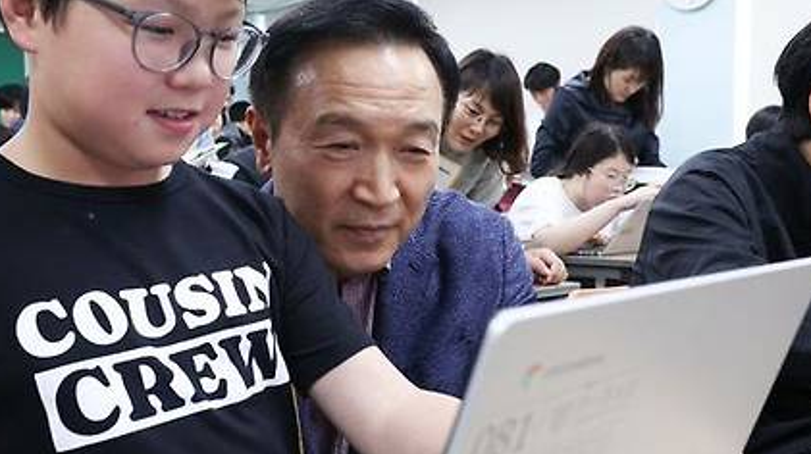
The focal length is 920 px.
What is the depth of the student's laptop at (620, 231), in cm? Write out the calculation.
Edge pixels: (585, 257), (651, 200)
Actual size ~ 28.4 cm
Size in the image = sqrt((651 - 585)**2 + (257 - 200)**2) = 87 px
Distance from the camera = focal length * actual size / size in the image = 920 * 28.4 / 87 = 300.3 cm
